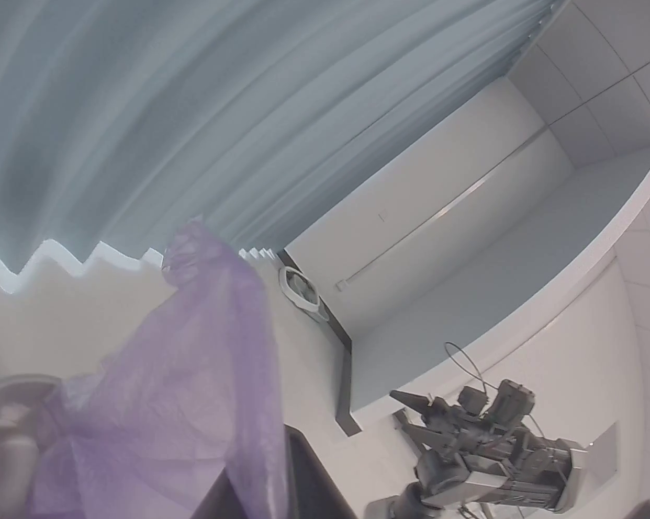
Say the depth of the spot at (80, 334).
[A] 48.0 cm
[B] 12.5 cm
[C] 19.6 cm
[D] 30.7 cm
A
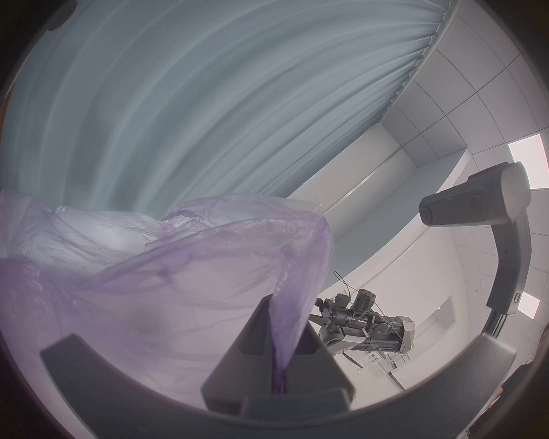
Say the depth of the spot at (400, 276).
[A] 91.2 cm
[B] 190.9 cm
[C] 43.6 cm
B
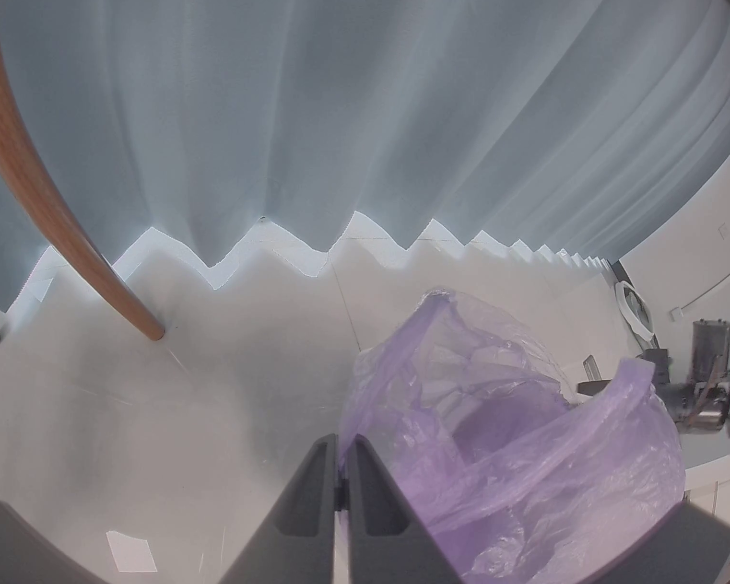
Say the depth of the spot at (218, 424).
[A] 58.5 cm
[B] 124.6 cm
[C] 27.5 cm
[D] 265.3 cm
C
